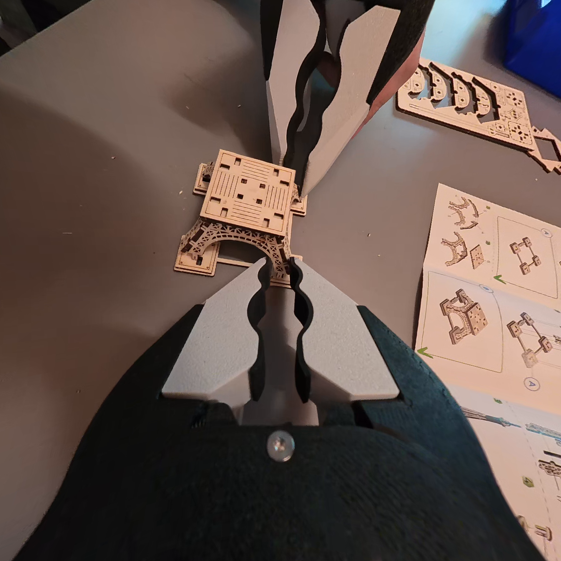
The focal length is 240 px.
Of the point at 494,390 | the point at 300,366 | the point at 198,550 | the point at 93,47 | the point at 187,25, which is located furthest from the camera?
the point at 187,25

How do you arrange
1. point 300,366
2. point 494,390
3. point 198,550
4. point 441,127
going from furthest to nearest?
1. point 441,127
2. point 494,390
3. point 300,366
4. point 198,550

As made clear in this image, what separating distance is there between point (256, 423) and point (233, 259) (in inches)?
4.08

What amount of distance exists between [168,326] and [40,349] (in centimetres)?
6.5

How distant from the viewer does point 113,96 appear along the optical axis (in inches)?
7.08

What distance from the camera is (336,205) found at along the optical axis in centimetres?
19.5

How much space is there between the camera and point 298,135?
0.680ft

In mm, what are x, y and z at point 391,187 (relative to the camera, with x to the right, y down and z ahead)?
(99, -83, 212)

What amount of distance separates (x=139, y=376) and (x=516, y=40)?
49.9cm

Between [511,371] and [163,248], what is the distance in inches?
9.55

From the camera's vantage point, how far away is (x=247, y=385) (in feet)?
0.231

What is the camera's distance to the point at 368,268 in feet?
0.606

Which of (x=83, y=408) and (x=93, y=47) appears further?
(x=93, y=47)

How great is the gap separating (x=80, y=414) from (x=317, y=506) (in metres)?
0.143

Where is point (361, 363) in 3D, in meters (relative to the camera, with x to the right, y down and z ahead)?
(0.024, 0.025, 0.071)

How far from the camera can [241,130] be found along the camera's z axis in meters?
0.196

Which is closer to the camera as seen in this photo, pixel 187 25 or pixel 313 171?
pixel 313 171

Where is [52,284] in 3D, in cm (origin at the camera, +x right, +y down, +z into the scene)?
(-13.3, 0.2, 13.9)

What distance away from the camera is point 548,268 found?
20.0cm

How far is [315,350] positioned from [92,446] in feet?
0.196

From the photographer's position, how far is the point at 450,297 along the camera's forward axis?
0.180 meters

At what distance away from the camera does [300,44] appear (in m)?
0.139

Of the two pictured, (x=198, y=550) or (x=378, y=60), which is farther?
(x=378, y=60)
